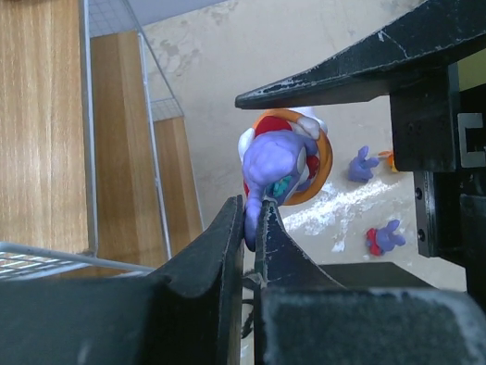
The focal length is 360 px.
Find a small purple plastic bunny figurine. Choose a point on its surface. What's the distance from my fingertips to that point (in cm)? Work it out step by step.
Where the fingertips would meet: at (252, 205), depth ≈ 14.8 cm
Small purple plastic bunny figurine: at (362, 165), depth ≈ 58.3 cm
Ahead = object depth - fingertip depth = 58.3 - 14.8 = 43.5 cm
Right of the fingertips ≈ 15.3 cm
Down from the fingertips ≈ 0.7 cm
Total distance = sqrt(ahead^2 + right^2 + down^2) = sqrt(43.5^2 + 15.3^2 + 0.7^2) = 46.1 cm
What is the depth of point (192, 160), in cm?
64.8
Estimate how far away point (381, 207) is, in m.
0.622
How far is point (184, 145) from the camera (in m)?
0.645
